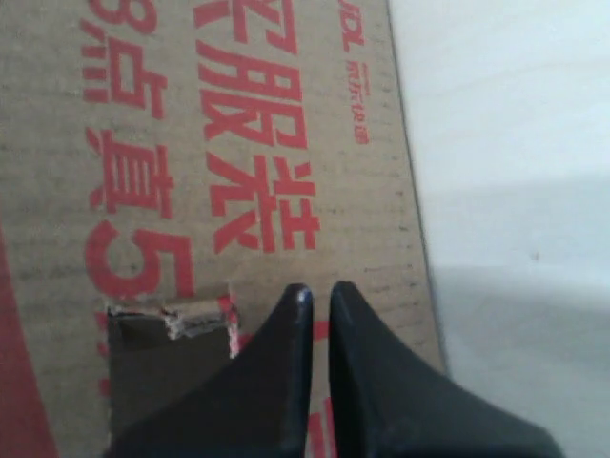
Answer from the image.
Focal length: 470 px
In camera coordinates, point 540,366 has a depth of 13.8 centimetres.
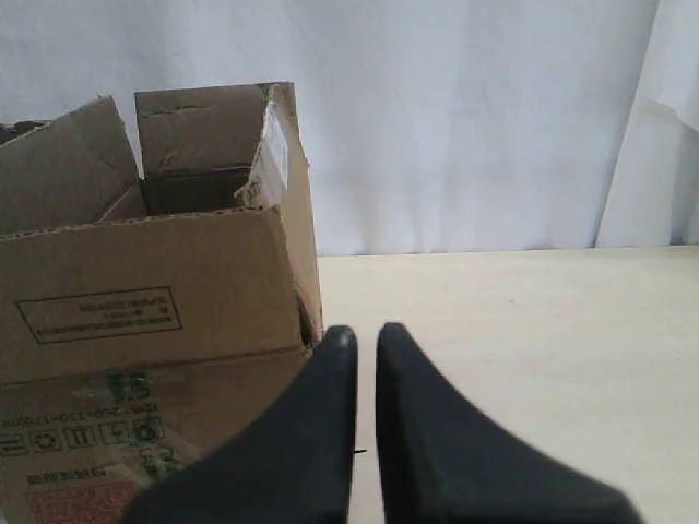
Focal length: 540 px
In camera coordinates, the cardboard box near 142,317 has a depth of 19.1 centimetres.
